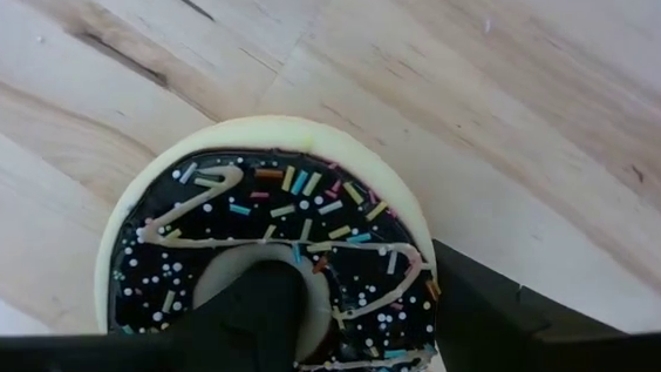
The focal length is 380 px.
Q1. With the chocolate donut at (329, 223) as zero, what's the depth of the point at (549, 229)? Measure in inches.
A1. Around 1.3 inches deeper.

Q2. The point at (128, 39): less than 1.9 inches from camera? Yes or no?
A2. No

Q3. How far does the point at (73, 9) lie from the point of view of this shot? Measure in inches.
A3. Maybe 3.7 inches.

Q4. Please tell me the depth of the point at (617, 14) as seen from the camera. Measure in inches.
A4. It's 3.9 inches away.

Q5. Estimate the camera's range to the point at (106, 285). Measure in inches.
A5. It's roughly 3.1 inches from the lens.

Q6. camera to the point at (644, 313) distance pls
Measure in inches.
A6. Roughly 4.5 inches.

